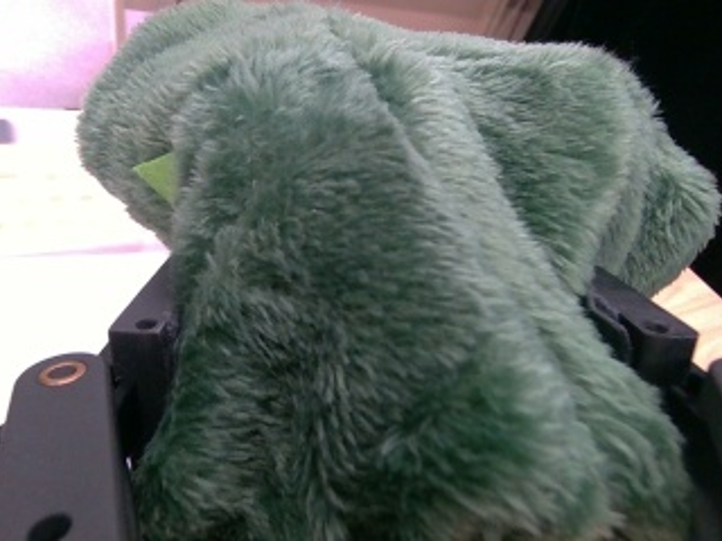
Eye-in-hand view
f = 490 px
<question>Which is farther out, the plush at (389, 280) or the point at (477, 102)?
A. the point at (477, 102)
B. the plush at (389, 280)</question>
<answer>A.</answer>
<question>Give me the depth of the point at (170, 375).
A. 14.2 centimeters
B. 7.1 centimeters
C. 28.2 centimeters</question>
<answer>B.</answer>
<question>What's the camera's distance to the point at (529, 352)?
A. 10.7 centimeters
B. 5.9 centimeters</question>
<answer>B.</answer>
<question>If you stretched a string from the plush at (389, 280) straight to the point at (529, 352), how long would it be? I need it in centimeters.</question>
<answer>1.8 centimeters</answer>
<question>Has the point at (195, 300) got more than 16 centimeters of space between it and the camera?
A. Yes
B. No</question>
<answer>B.</answer>
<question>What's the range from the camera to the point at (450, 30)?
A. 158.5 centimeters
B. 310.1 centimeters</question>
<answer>A.</answer>
